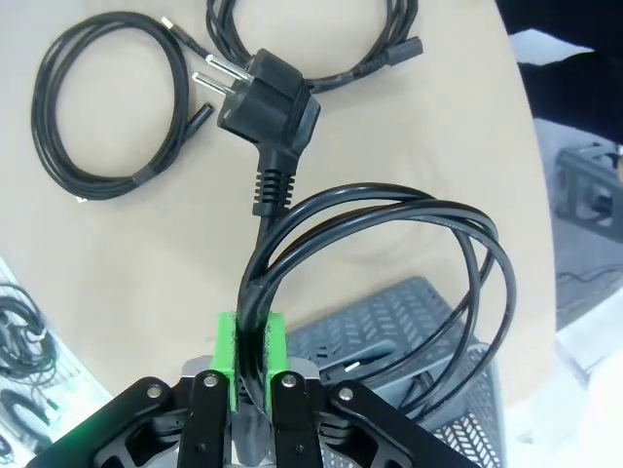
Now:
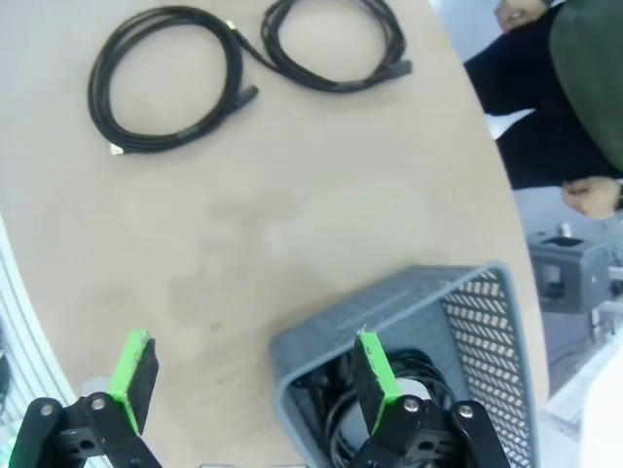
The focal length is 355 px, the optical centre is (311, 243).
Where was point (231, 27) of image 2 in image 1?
[168, 26]
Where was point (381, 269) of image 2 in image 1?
[371, 285]
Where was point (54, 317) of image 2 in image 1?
[76, 336]
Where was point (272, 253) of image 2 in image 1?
hidden
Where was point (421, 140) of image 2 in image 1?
[430, 138]
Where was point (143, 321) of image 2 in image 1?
[148, 337]
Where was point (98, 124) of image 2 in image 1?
[57, 177]
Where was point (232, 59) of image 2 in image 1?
[176, 72]
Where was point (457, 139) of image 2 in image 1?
[479, 131]
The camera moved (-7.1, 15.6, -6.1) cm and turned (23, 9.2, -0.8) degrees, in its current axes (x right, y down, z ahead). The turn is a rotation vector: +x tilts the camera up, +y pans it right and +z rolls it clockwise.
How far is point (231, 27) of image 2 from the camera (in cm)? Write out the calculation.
Match in image 1: (168, 26)
Lens distortion: too large to triangulate
Estimated depth ≈ 32.6 cm
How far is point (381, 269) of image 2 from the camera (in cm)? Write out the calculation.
Match in image 1: (371, 285)
Lens distortion: small
With the camera's turn undone = (371, 285) rotated by (-23, -9.2, 0.8) degrees = (315, 445)
Parallax in y = 445 - 269 = 176 px
Pixels from centre = 445 - 243 = 202 px
Depth = (focal length × move down - pixels from centre × move ahead) / parallax = (355 × 15.6 - 202 × (-6.1)) / 176 = (5538 - (-1232.2)) / 176 = 6770.2 / 176 = 38.5 cm
